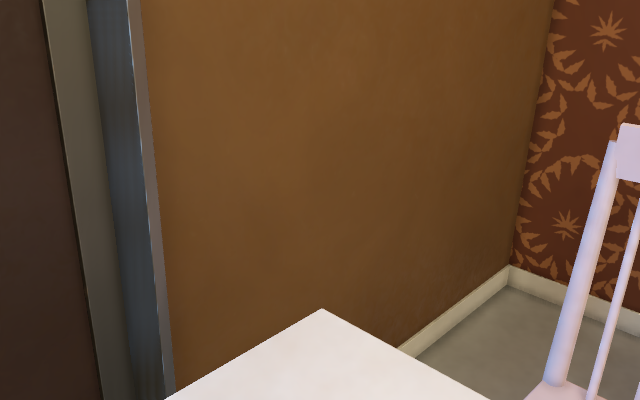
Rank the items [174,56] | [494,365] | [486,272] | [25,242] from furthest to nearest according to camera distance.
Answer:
1. [486,272]
2. [494,365]
3. [174,56]
4. [25,242]

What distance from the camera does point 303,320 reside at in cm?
55.9

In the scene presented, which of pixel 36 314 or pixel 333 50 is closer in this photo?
pixel 36 314

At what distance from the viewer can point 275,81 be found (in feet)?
3.21

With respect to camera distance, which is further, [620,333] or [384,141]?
[620,333]

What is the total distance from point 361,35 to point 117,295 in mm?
657

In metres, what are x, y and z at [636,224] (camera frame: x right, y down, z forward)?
(0.453, 0.035, 0.812)

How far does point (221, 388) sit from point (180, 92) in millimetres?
507

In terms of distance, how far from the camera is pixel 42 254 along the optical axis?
753 mm

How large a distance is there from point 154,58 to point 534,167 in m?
1.47

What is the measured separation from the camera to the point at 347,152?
3.878ft

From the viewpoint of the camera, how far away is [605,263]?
1828 millimetres

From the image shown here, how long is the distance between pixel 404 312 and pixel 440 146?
47.1cm

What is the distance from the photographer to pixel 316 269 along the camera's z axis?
47.94 inches

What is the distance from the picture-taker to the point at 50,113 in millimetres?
709

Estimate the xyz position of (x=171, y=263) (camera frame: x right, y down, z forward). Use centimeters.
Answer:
(-24.2, 10.3, 92.3)

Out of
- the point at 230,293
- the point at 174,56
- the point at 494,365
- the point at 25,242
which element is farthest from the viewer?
the point at 494,365

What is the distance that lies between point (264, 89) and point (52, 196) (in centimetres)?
38.5

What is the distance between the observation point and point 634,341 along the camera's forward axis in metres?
1.79

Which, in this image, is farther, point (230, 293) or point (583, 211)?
point (583, 211)

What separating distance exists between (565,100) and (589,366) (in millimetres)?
810

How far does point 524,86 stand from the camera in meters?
1.74

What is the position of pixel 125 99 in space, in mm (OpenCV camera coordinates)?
(-237, -123, 692)
